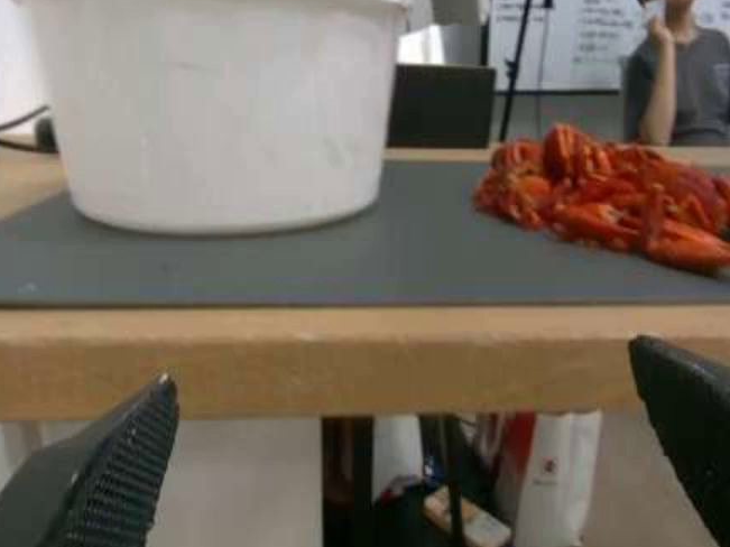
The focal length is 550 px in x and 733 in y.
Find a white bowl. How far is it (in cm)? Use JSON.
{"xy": [221, 93], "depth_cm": 23.8}
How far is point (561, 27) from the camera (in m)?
2.623
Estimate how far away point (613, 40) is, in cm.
265.3
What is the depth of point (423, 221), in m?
0.304
